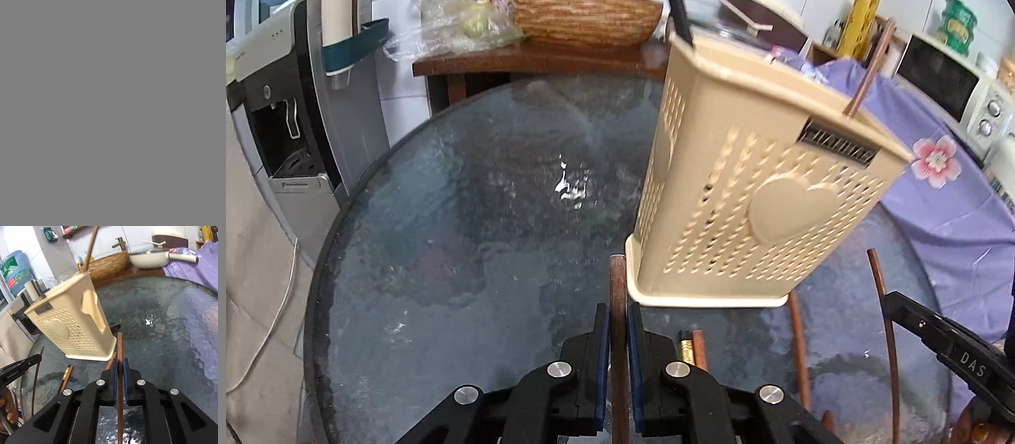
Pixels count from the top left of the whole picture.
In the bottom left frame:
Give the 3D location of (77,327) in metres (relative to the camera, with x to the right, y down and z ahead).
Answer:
(-0.047, -0.012, 0.155)

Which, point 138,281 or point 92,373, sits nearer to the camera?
point 92,373

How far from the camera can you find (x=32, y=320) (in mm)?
179

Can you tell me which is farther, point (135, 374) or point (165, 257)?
point (165, 257)

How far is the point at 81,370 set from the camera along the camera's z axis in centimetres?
22.3

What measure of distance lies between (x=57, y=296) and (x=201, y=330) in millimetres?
270

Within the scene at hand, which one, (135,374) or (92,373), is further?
(92,373)

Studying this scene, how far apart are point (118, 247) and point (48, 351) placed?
3.409ft

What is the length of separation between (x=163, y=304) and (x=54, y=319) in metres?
0.279

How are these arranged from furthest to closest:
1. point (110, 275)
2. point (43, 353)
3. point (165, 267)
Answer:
point (110, 275) > point (165, 267) > point (43, 353)

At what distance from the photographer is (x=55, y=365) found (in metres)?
0.266

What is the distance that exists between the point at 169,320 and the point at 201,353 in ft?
0.370

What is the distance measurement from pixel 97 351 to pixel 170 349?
0.449ft

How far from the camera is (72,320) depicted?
146 millimetres

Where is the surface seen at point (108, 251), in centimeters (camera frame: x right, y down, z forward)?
(-3.0, -81.8, 83.1)

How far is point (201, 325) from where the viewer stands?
175mm

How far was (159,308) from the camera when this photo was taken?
26.7 centimetres

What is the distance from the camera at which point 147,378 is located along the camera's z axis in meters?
0.159

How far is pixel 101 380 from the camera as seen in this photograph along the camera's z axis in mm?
79

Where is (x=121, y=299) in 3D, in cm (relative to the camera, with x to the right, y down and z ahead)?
(4.4, -13.3, 38.4)

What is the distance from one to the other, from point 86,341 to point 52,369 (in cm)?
16.4

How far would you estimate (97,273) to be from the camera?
2.125ft

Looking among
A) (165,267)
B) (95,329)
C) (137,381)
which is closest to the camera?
(137,381)
